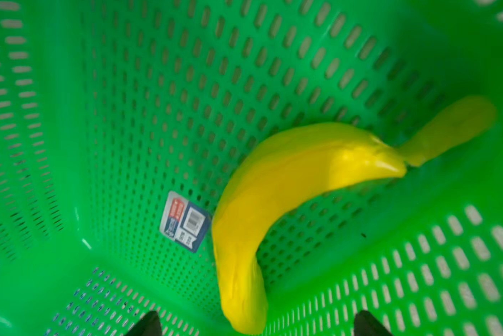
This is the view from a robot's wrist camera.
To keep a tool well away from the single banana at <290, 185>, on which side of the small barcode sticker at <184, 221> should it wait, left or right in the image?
Left

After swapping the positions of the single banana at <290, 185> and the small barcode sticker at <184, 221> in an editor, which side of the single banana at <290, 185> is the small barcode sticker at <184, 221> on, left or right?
Right

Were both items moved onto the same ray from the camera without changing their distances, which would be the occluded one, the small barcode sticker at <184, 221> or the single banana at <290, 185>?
The small barcode sticker

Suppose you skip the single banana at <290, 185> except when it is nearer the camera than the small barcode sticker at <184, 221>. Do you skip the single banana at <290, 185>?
No

